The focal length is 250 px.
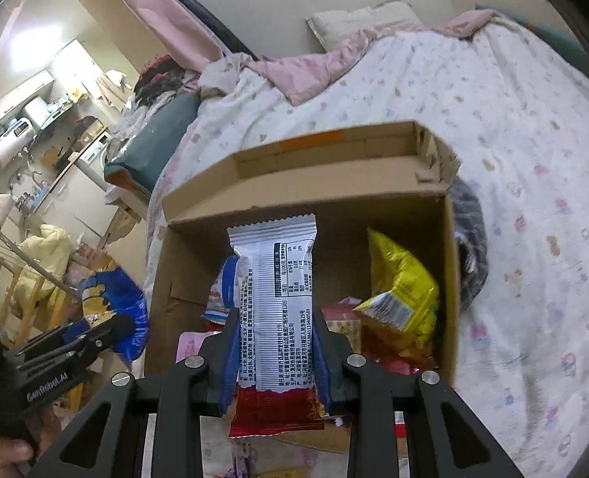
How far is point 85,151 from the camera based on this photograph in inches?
72.37

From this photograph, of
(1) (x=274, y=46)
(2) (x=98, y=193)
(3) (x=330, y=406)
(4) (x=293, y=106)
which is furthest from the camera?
(2) (x=98, y=193)

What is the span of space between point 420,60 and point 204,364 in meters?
0.786

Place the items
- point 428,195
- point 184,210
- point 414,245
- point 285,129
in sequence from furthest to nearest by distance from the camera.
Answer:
point 285,129 → point 184,210 → point 414,245 → point 428,195

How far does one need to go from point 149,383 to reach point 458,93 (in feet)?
2.053

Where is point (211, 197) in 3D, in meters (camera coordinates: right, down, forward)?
(-0.112, -0.058, 0.325)

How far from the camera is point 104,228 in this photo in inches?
80.28

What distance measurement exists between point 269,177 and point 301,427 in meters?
0.306

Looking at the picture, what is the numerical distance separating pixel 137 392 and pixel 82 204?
271.7 cm

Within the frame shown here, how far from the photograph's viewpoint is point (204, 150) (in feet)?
1.689

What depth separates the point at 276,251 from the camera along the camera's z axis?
0.367ft

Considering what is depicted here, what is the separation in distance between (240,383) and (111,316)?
133mm

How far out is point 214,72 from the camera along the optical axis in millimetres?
682

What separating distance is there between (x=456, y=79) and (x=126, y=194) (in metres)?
1.111

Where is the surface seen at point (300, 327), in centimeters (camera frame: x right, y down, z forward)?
(0.3, 3.7, 10.0)

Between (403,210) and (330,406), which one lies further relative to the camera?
(403,210)

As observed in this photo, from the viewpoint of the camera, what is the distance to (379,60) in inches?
22.40

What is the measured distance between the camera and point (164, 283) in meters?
0.248

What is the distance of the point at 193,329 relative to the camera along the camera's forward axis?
27.8 cm

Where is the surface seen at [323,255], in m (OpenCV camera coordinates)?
(0.033, 0.019, 0.281)

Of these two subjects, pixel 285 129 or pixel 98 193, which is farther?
pixel 98 193

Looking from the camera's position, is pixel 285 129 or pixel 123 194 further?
pixel 123 194

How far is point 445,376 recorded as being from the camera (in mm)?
122
